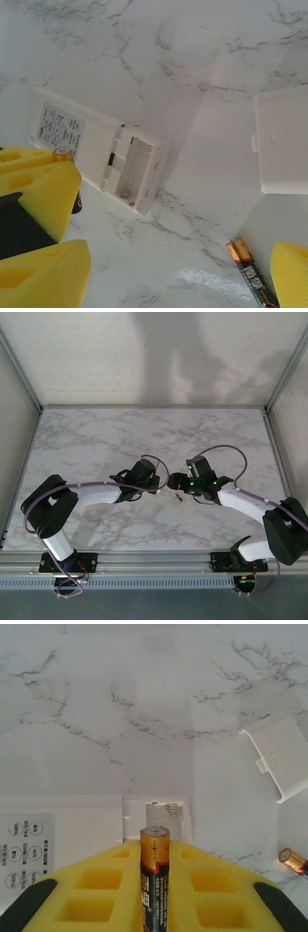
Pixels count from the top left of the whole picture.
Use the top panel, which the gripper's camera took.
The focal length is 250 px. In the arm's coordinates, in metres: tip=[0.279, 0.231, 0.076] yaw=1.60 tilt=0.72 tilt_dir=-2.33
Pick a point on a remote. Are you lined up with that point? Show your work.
Remote: at (96, 154)
Where the gripper would land if it went straight down: (239, 223)
Error right in the picture ≈ -0.103 m
Error up in the picture ≈ 0.043 m
Picture right, in the arm's axes = (cos(yaw), sin(yaw)) = (cos(1.60), sin(1.60)) = (-0.029, 1.000)
Picture up, in the arm's axes = (-sin(yaw), cos(yaw)) = (-1.000, -0.029)
Move = error right × picture right + error up × picture up = -0.103 × (-0.029, 1.000) + 0.043 × (-1.000, -0.029) = (-0.040, -0.104) m
Target = tip + move = (0.279, 0.231) + (-0.040, -0.104) = (0.239, 0.127) m
Length of the move = √((-0.040)² + (-0.104)²) = 0.111 m
Lined up (within 0.02 m)? 0.111 ≥ 0.02, so no
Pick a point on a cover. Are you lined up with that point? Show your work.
Cover: at (301, 138)
Where the gripper would land if it went straight down: (239, 223)
Error right in the picture ≈ 0.034 m
Error up in the picture ≈ 0.047 m
Picture right, in the arm's axes = (cos(yaw), sin(yaw)) = (cos(1.60), sin(1.60)) = (-0.029, 1.000)
Picture up, in the arm's axes = (-sin(yaw), cos(yaw)) = (-1.000, -0.029)
Move = error right × picture right + error up × picture up = 0.034 × (-0.029, 1.000) + 0.047 × (-1.000, -0.029) = (-0.048, 0.033) m
Target = tip + move = (0.279, 0.231) + (-0.048, 0.033) = (0.231, 0.264) m
Length of the move = √((-0.048)² + 0.033²) = 0.058 m
Lined up (within 0.02 m)? 0.058 ≥ 0.02, so no
